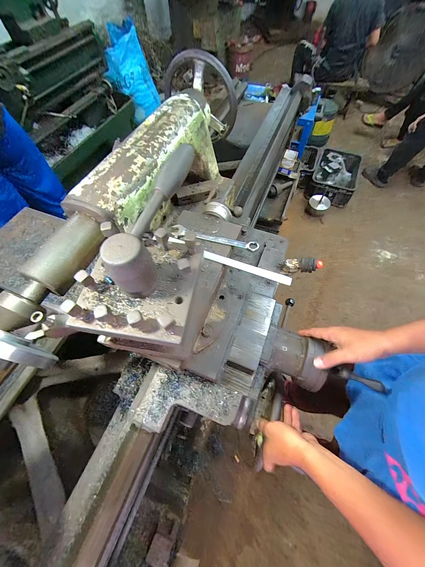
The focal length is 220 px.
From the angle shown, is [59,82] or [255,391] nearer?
[255,391]

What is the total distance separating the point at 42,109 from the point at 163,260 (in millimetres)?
2192

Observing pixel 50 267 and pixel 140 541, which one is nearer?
pixel 50 267

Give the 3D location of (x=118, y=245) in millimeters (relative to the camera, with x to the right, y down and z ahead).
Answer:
(-97, -39, 224)

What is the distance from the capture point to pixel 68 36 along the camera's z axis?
1626 millimetres

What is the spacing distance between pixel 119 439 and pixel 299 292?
55.92 inches

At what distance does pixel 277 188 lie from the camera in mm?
1311

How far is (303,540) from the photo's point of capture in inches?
38.73

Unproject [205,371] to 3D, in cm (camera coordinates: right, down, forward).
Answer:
(-1.2, 16.2, 40.2)

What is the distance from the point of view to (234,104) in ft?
2.050

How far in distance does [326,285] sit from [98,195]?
5.148 ft

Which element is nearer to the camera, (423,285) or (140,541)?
(140,541)

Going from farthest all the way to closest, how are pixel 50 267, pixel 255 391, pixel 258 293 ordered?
pixel 258 293, pixel 255 391, pixel 50 267

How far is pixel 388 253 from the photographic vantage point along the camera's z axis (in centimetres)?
167.7

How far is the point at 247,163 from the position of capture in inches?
35.45

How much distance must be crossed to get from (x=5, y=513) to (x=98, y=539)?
0.296 metres

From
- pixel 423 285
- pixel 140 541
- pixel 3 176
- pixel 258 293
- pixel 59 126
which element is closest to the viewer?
pixel 258 293

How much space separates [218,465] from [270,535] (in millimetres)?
354

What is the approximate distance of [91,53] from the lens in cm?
177.1

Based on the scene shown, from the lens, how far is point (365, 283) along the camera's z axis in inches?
61.73

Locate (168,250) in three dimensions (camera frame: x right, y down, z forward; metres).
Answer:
(-0.061, -0.046, 0.304)

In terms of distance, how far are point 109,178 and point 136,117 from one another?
254.5cm

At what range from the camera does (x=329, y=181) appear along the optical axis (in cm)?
176.4
